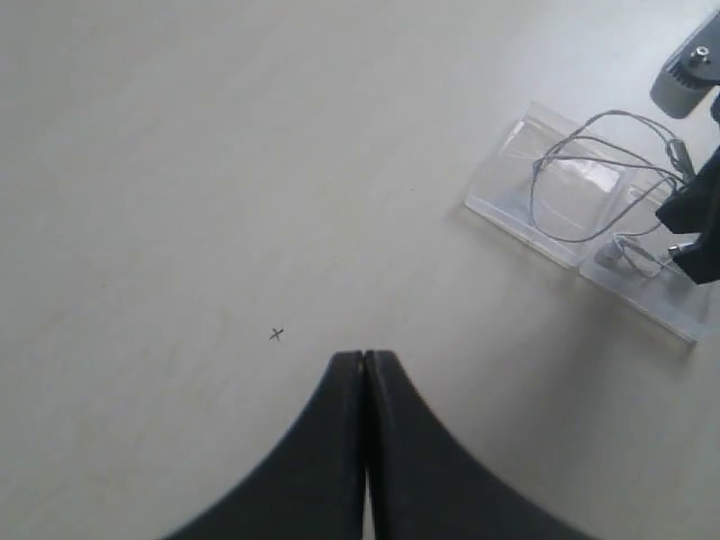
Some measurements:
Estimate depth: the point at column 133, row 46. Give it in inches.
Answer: 17.5 in
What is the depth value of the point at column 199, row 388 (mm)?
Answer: 333 mm
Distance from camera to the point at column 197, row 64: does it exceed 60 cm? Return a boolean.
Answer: false
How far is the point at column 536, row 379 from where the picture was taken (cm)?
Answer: 35.7 cm
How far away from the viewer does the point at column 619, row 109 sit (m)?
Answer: 0.467 m
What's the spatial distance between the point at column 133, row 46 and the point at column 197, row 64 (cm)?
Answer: 5.3 cm
